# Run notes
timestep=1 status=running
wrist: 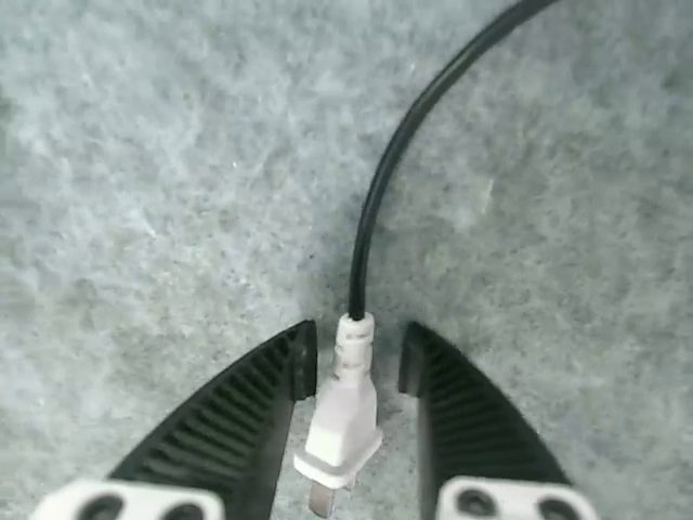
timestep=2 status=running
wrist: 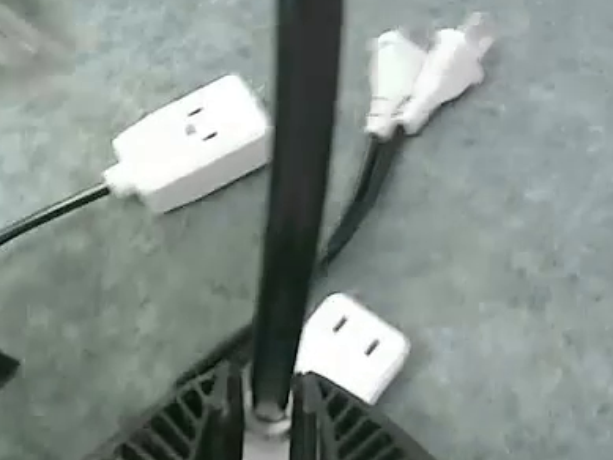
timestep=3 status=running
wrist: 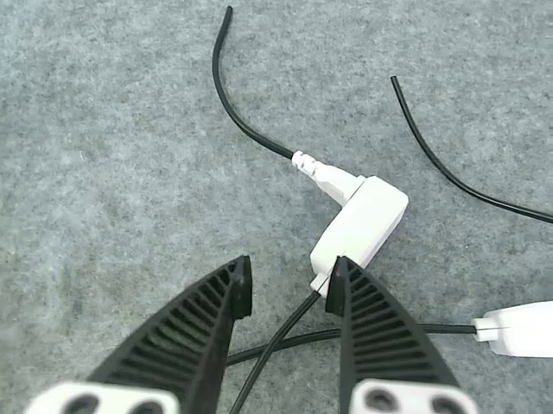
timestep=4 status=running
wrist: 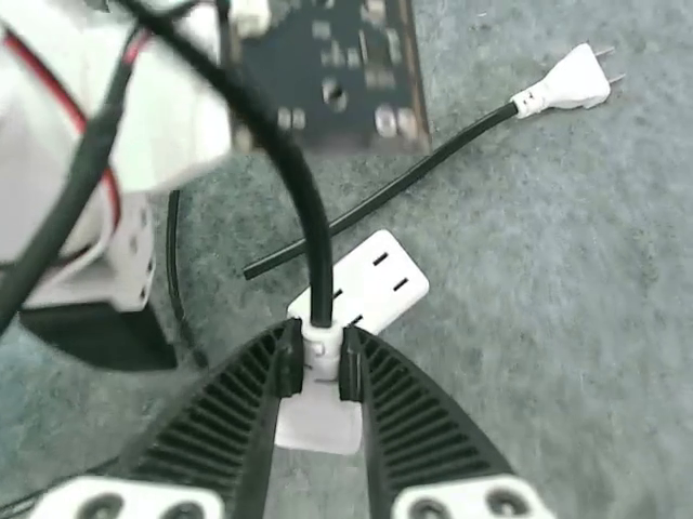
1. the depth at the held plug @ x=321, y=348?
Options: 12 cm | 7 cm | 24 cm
12 cm
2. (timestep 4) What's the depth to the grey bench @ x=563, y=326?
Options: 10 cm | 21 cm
21 cm
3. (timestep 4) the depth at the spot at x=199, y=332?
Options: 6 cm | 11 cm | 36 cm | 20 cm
20 cm
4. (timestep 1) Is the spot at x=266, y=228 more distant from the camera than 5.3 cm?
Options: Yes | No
Yes
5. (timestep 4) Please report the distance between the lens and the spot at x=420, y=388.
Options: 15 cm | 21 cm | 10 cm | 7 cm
10 cm
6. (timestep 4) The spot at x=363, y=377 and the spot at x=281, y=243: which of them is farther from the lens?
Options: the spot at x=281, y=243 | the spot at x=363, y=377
the spot at x=281, y=243
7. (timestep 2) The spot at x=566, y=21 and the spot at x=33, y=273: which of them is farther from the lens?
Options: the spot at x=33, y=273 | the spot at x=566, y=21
the spot at x=566, y=21
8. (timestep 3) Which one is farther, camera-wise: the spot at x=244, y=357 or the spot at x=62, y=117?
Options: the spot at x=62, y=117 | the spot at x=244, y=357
the spot at x=62, y=117
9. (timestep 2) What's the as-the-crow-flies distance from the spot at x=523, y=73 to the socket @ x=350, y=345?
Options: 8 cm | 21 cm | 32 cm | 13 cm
13 cm
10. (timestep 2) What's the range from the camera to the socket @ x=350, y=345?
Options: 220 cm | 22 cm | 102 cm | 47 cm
22 cm
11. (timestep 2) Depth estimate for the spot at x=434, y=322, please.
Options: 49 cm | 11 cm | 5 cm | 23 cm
23 cm
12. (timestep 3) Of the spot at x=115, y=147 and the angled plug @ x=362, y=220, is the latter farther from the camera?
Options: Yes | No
No
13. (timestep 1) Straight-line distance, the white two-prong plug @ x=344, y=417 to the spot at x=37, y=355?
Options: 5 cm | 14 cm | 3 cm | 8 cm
8 cm
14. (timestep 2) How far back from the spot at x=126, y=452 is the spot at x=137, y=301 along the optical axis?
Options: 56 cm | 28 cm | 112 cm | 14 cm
14 cm
